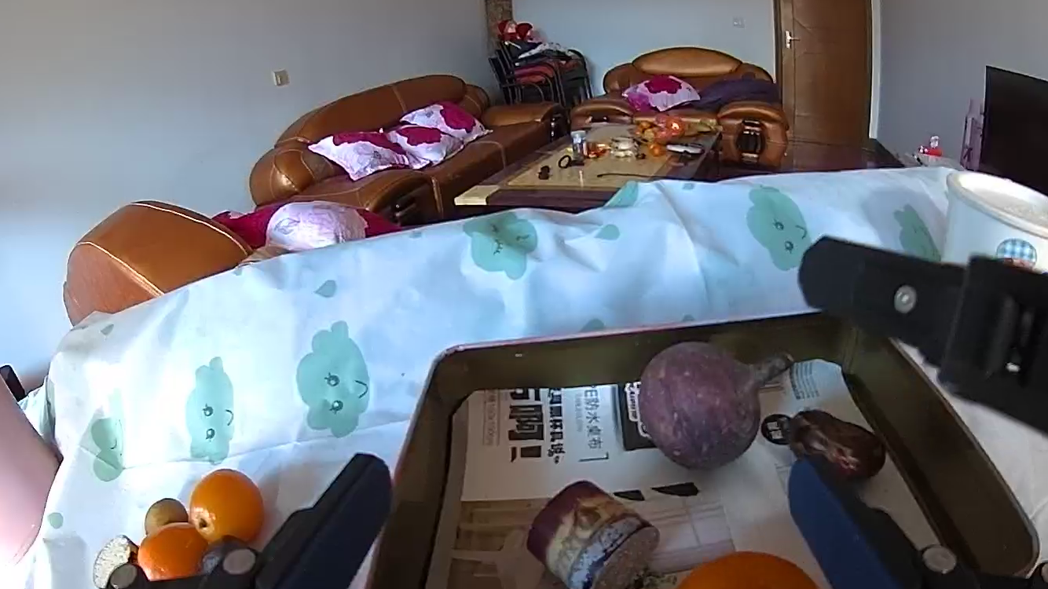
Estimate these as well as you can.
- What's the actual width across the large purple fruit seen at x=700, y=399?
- Best guess: 4.7cm.
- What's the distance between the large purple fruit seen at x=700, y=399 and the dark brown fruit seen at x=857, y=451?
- It's about 6.8cm.
